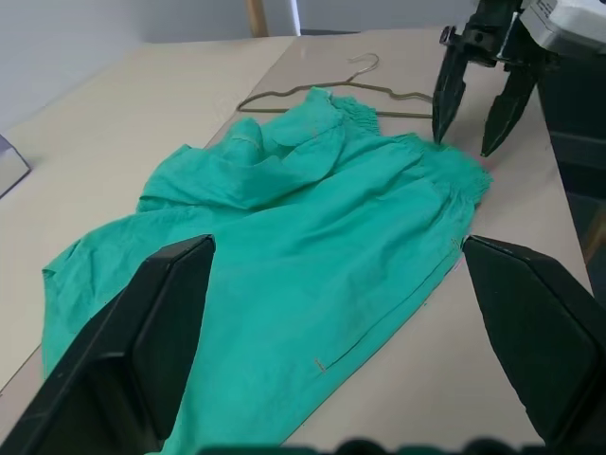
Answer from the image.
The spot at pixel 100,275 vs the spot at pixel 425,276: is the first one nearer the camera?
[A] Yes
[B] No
B
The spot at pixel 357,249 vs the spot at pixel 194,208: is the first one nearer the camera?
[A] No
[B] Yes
B
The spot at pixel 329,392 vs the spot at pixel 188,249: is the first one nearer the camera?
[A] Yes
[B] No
B
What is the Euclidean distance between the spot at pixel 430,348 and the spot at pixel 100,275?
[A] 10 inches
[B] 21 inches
A
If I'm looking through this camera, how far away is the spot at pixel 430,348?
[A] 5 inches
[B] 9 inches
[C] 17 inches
B
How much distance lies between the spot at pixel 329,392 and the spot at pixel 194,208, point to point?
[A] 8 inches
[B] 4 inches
A
